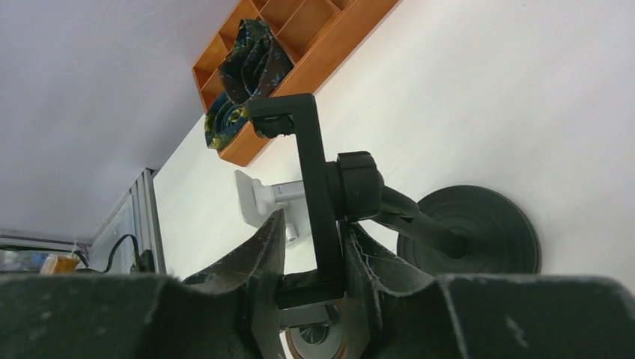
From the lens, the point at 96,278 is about 3.5cm away.
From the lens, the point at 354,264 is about 9.3cm away.
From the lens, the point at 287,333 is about 36.3cm away.
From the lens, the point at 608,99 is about 24.4cm away.
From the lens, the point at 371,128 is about 37.5cm away.
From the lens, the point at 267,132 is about 12.1cm away.
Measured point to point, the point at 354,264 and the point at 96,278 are 6.9cm apart.
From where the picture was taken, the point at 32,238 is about 75.5cm away.
